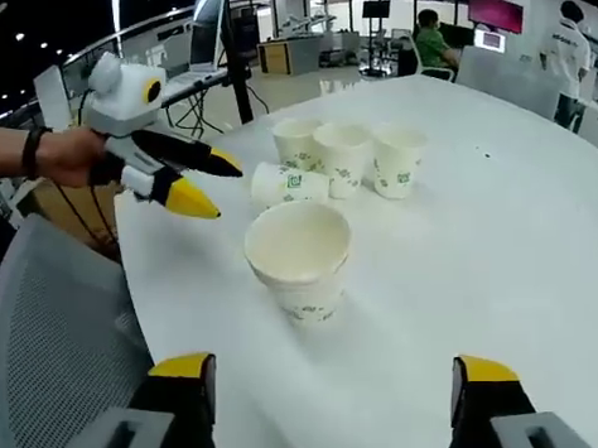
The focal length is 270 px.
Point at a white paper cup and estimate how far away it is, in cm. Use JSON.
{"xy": [298, 241], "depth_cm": 17.4}
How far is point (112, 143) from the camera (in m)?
0.166
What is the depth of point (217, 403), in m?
0.174
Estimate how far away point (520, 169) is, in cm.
41.5
